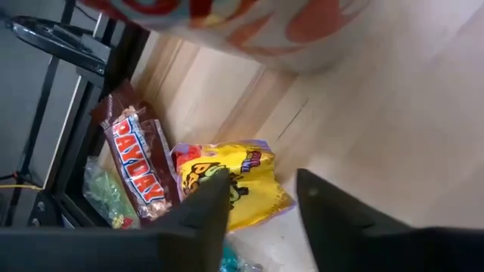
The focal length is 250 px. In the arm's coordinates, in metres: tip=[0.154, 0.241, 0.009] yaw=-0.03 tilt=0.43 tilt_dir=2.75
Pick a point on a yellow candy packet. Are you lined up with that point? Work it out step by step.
Yellow candy packet: pixel (241, 177)
Where the gripper would land: (266, 180)
Offset right in the image ~ -0.008 m
Offset up in the image ~ 0.003 m
Image right, in the arm's axes = (cos(yaw), sin(yaw)) = (cos(-0.03), sin(-0.03)) = (1.000, -0.030)
Image up, in the arm's axes = (-sin(yaw), cos(yaw)) = (0.030, 1.000)
Move = offset right * image right + offset up * image up = -0.008 * (1.000, -0.030) + 0.003 * (0.030, 1.000) = (-0.008, 0.003) m
Goal = tip + move = (0.154, 0.241) + (-0.008, 0.003) = (0.146, 0.244) m
Length of the move = sqrt((-0.008)**2 + 0.003**2) = 0.009 m
Lined up (within 0.02 m)? 0.009 < 0.02, so yes
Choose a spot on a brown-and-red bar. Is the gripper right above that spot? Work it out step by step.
Brown-and-red bar: pixel (136, 163)
Where the gripper would land: (266, 180)
Offset right in the image ~ -0.090 m
Offset up in the image ~ -0.006 m (as if seen from straight overhead; perspective puts the point's pixel above the landing spot)
Image right, in the arm's axes = (cos(yaw), sin(yaw)) = (cos(-0.03), sin(-0.03)) = (1.000, -0.030)
Image up, in the arm's axes = (-sin(yaw), cos(yaw)) = (0.030, 1.000)
Move = offset right * image right + offset up * image up = -0.090 * (1.000, -0.030) + (-0.006) * (0.030, 1.000) = (-0.090, -0.003) m
Goal = tip + move = (0.154, 0.241) + (-0.090, -0.003) = (0.064, 0.238) m
Length of the move = sqrt((-0.090)**2 + (-0.003)**2) = 0.090 m
Lined up (within 0.02 m)? 0.090 >= 0.02, so no
